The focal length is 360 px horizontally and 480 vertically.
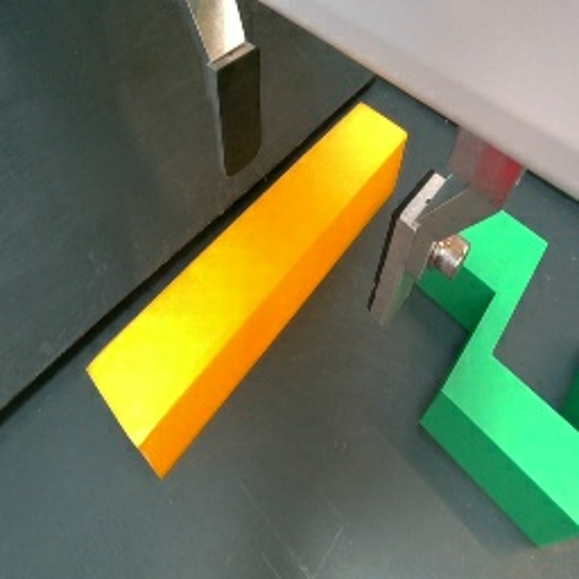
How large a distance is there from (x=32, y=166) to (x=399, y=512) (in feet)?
0.686

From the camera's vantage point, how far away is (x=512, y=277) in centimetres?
17.9

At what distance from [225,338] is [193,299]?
0.022 metres

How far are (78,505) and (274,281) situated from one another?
11.5 cm

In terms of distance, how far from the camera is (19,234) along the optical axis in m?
0.166

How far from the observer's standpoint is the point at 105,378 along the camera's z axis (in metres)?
0.143

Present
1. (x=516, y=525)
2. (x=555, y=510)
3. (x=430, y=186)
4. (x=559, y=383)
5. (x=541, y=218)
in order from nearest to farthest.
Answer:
(x=430, y=186) < (x=555, y=510) < (x=516, y=525) < (x=559, y=383) < (x=541, y=218)

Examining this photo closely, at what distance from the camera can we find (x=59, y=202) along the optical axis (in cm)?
17.4

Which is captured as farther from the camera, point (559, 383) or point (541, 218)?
point (541, 218)

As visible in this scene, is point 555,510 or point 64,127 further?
point 64,127

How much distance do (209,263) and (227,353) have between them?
0.035 metres

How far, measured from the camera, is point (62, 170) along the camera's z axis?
174mm

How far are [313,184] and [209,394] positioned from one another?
0.101m

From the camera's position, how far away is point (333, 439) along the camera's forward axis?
171 mm

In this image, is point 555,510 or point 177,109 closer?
point 555,510

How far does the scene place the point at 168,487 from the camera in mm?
160

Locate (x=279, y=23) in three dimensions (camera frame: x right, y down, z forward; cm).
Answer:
(-0.2, -13.8, 24.2)

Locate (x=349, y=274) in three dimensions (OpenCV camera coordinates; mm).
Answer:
(40, -8, 215)

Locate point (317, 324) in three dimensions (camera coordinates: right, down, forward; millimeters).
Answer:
(20, 14, 199)

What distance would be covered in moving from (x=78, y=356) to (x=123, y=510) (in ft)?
0.224

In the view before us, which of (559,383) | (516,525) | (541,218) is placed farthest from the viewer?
(541,218)

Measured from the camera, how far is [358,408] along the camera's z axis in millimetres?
178

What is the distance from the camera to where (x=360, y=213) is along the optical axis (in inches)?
8.42
